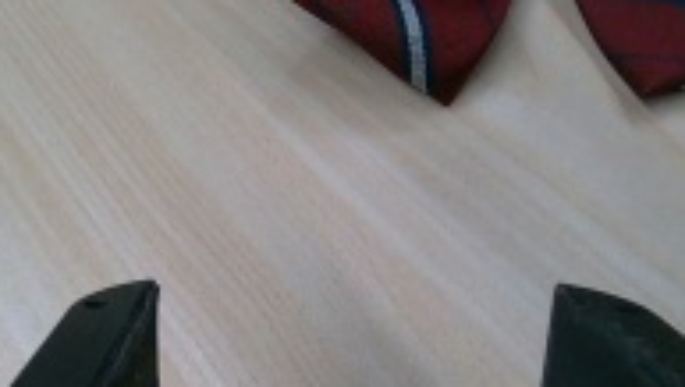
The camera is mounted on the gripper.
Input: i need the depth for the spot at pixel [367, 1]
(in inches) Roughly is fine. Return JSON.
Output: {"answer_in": 7}
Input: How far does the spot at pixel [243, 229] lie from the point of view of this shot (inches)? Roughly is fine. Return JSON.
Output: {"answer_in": 7}
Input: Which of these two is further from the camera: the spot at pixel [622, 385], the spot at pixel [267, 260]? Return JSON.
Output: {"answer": "spot at pixel [267, 260]"}
